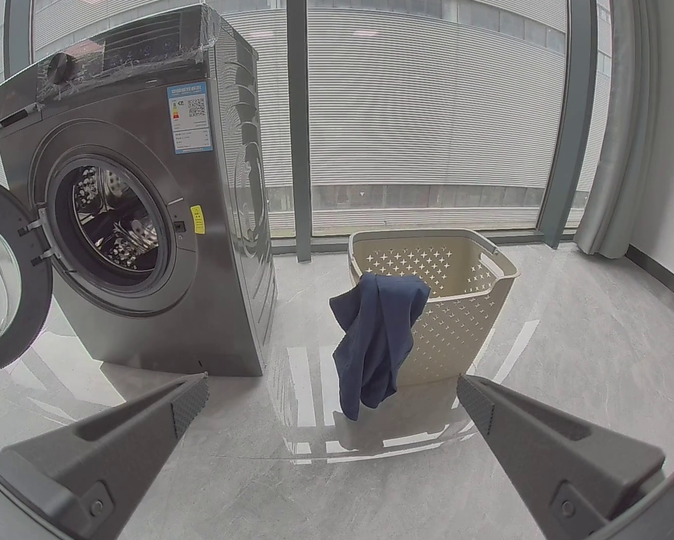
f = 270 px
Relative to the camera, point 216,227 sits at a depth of 448 mm.
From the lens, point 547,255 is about 1317 mm away.
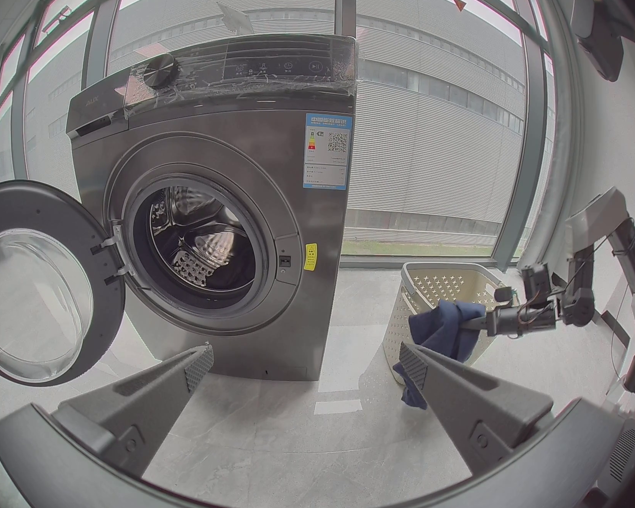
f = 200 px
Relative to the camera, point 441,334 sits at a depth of 387 mm.
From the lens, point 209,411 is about 451 mm away.
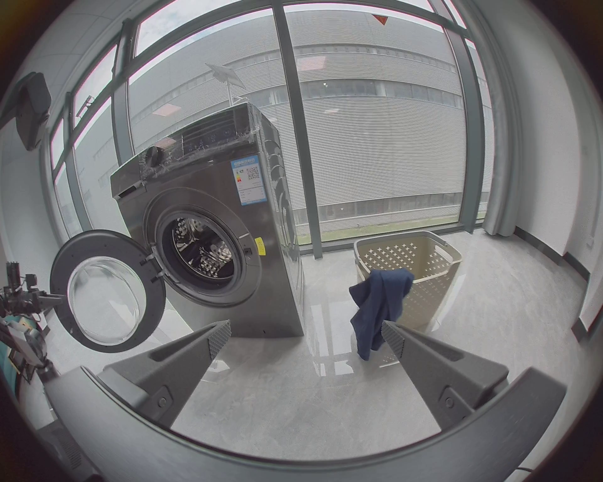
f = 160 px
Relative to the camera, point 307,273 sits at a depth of 1062 mm.
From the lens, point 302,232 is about 1257 mm away.
